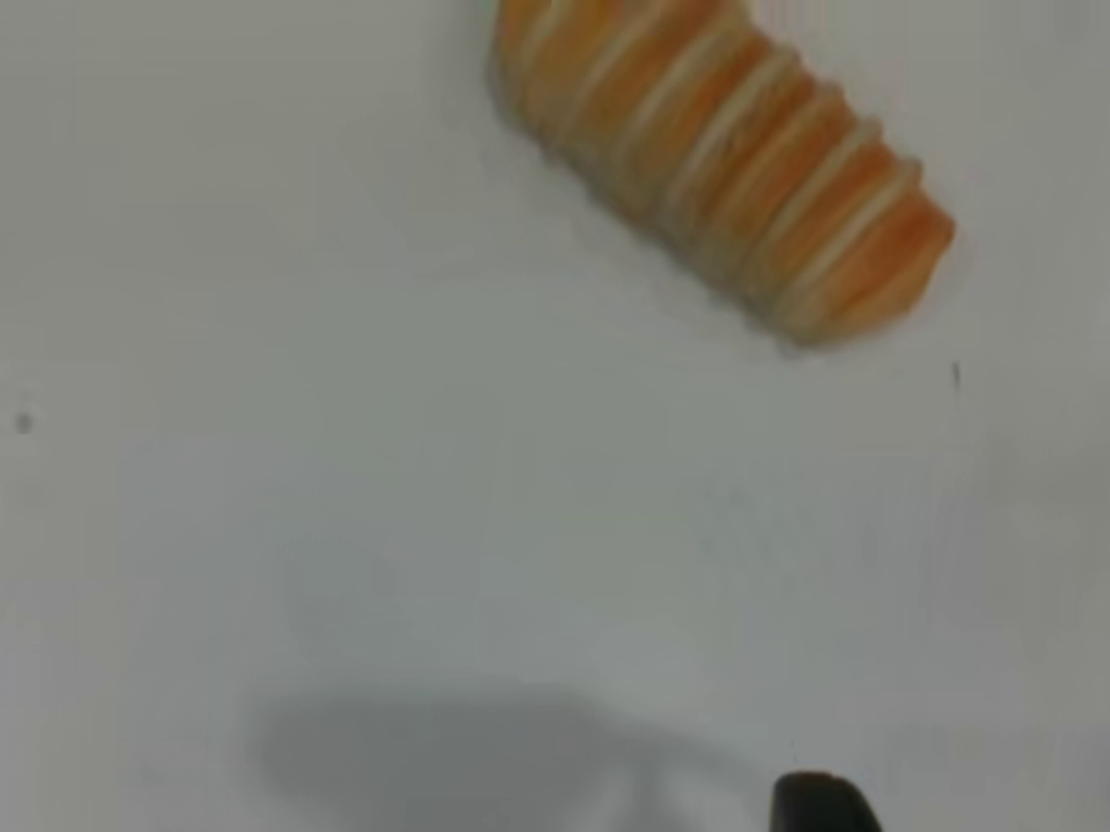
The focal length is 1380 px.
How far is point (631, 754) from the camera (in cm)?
39.6
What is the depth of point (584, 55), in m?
0.378
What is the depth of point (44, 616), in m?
0.390
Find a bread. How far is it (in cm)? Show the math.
Position in the image: (690, 118)
Opposite edges: (641, 228), (795, 53)
Apparent size = √((795 - 641)² + (228 - 53)²) = 233 px
Physical size ≈ 6.3 cm
Depth = focal length × physical size / apparent size = 1380 × 6.3 / 233 = 37.3 cm
